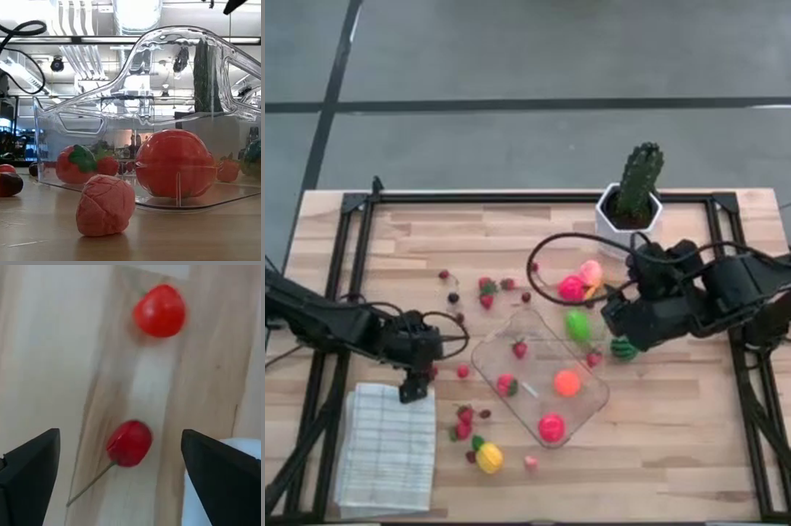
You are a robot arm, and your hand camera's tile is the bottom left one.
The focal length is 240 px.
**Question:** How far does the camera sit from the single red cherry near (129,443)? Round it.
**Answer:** The depth is 12 cm.

